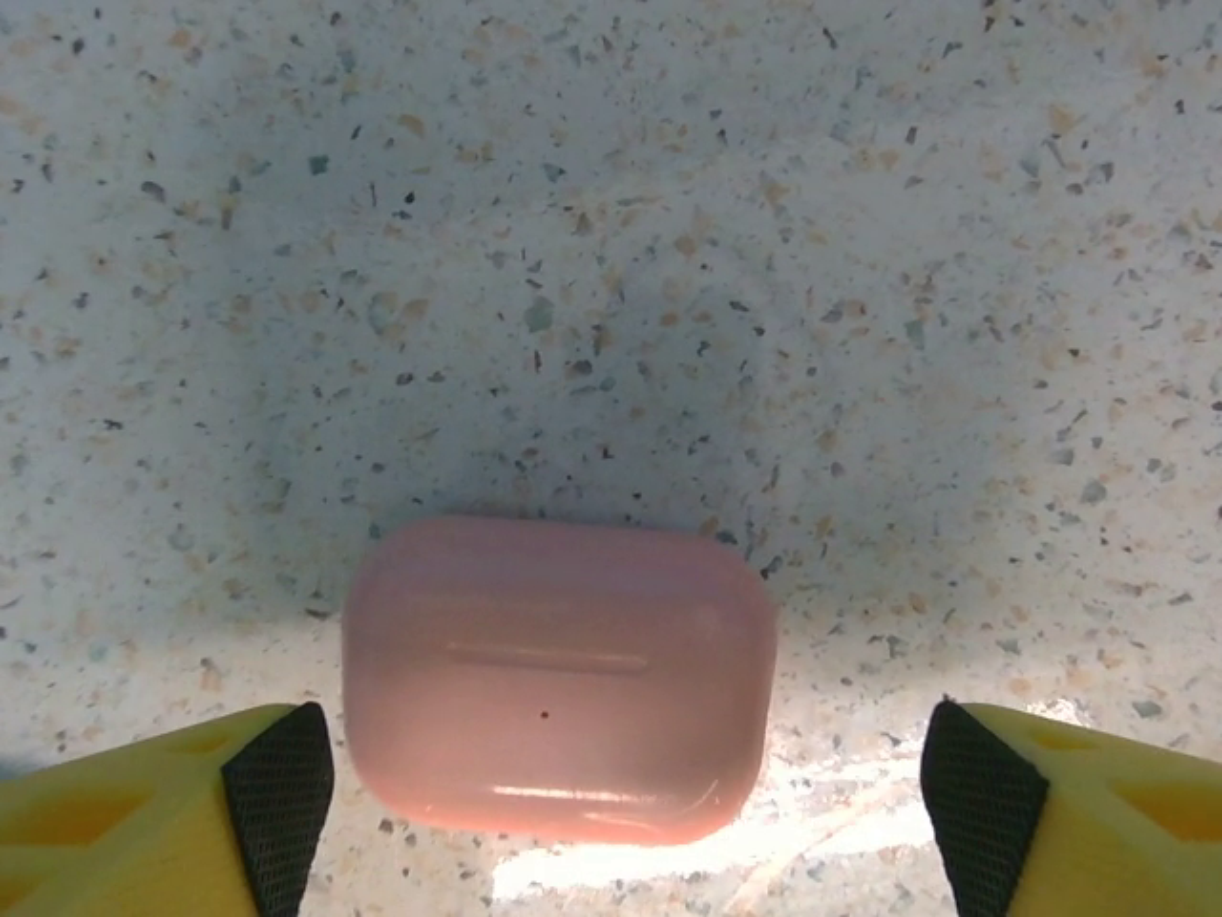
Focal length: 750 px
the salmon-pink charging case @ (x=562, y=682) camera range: 95 millimeters.
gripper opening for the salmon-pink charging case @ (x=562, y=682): 57 millimeters.
